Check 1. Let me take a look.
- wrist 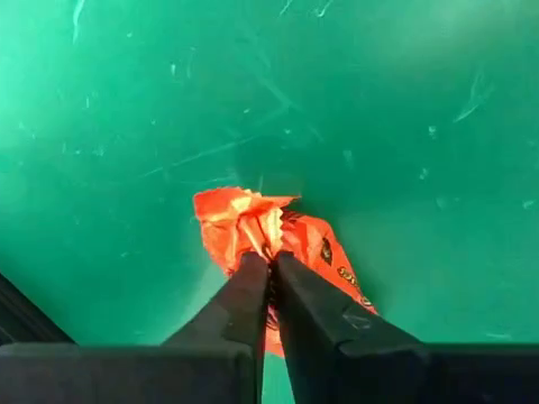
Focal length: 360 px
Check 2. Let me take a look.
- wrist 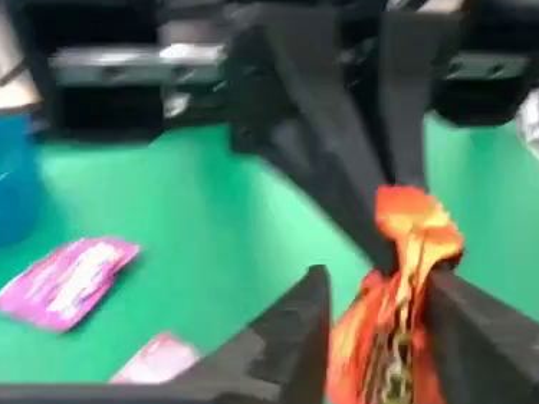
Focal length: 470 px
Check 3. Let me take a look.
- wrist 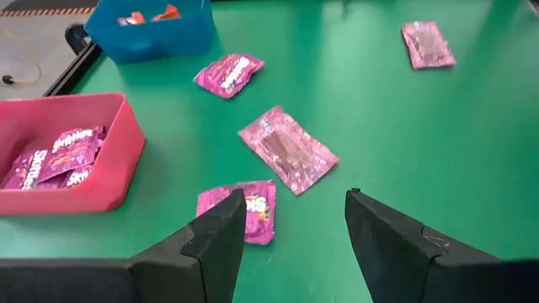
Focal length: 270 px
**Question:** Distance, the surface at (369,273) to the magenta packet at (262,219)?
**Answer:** 18.2 cm.

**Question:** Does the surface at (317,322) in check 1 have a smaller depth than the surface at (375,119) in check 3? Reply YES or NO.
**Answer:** YES.

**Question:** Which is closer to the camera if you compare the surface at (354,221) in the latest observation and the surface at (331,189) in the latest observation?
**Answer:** The surface at (354,221) in the latest observation.

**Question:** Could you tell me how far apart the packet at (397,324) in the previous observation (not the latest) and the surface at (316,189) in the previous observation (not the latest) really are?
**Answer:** 5.2 cm.

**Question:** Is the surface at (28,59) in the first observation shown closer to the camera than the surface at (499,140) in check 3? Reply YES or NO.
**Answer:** YES.

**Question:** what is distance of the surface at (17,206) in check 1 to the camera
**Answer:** 15.4 cm.

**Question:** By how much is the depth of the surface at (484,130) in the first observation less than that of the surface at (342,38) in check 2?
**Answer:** 4.0 cm.

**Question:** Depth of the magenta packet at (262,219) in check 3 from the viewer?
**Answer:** 26.2 cm.

